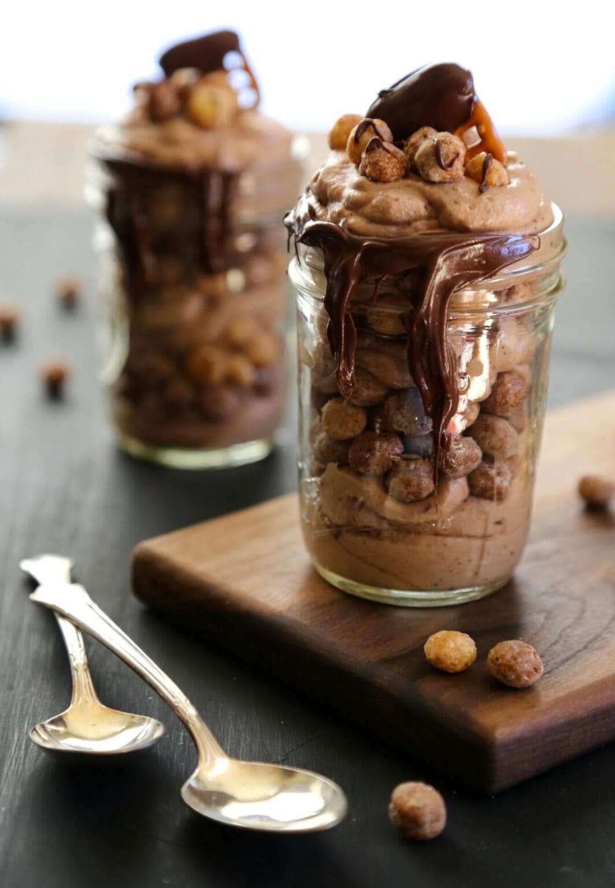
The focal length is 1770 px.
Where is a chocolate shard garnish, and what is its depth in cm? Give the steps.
Position in the image: (427, 100)
Opposite edges: (366, 116), (473, 87)
Apparent size = sqrt((473 - 366)**2 + (116 - 87)**2) = 111 px
True size ~ 3.0 cm
Distance from the camera = focal length * true size / apparent size = 1770 * 3.0 / 111 = 47.8 cm
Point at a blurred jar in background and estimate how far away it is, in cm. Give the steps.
Position in the image: (193, 262)
Opposite edges: (193, 465), (200, 38)
Apparent size = sqrt((200 - 193)**2 + (465 - 38)**2) = 427 px
True size ~ 15.1 cm
Distance from the camera = focal length * true size / apparent size = 1770 * 15.1 / 427 = 62.6 cm
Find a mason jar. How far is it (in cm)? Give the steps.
Position in the image: (393, 434)
Opposite edges: (382, 599), (555, 208)
Apparent size = sqrt((555 - 382)**2 + (599 - 208)**2) = 428 px
True size ~ 12.0 cm
Distance from the camera = focal length * true size / apparent size = 1770 * 12.0 / 428 = 49.6 cm
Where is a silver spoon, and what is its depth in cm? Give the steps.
Position in the image: (214, 766)
Opposite edges: (41, 585), (310, 830)
Apparent size = sqrt((310 - 41)**2 + (830 - 585)**2) = 364 px
True size ~ 9.2 cm
Distance from the camera = focal length * true size / apparent size = 1770 * 9.2 / 364 = 44.7 cm
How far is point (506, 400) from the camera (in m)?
0.490
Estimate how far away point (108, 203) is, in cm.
62.5
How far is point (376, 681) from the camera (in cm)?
48.0
